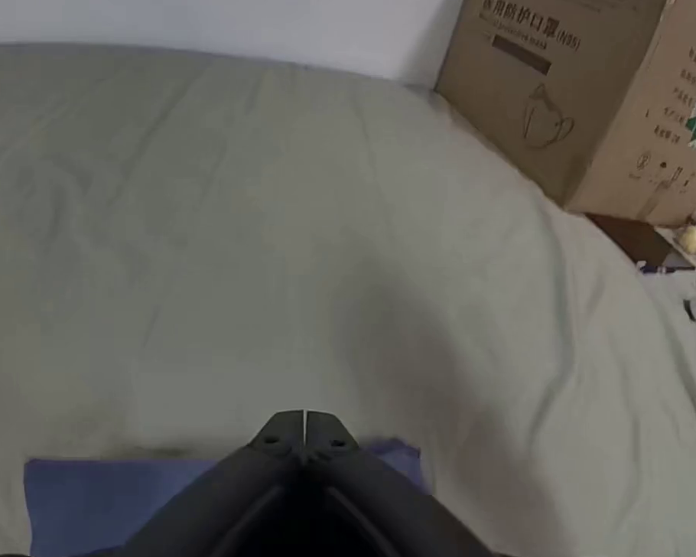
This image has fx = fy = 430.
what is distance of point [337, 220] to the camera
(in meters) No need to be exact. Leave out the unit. 0.50
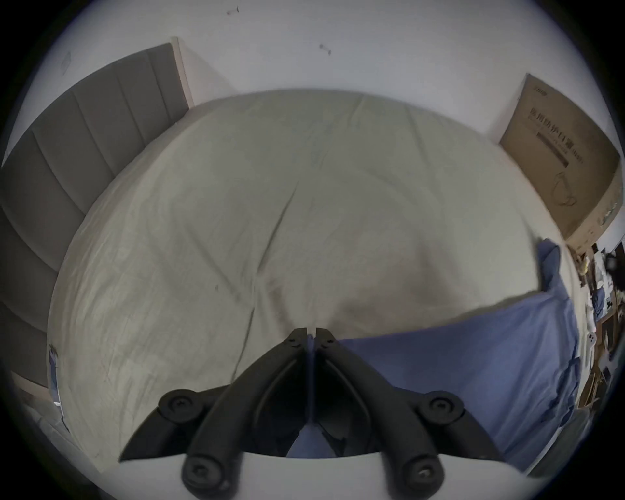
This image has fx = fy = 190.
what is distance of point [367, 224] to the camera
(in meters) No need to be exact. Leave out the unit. 0.19
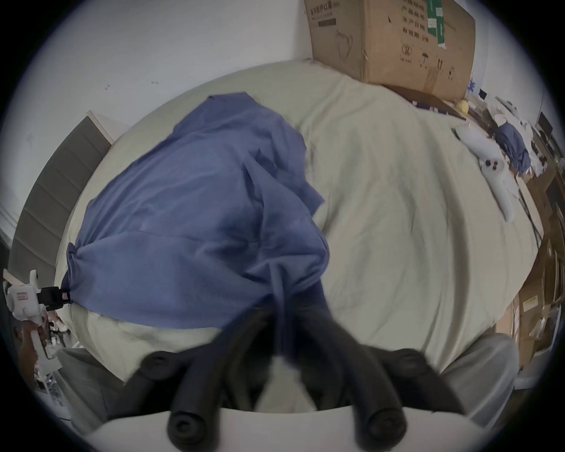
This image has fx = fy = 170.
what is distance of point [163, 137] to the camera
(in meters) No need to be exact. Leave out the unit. 0.33
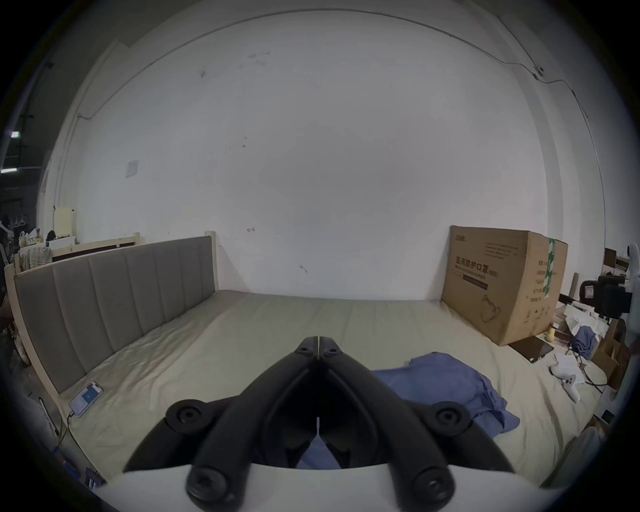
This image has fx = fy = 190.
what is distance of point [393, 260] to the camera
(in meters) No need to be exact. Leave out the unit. 1.09
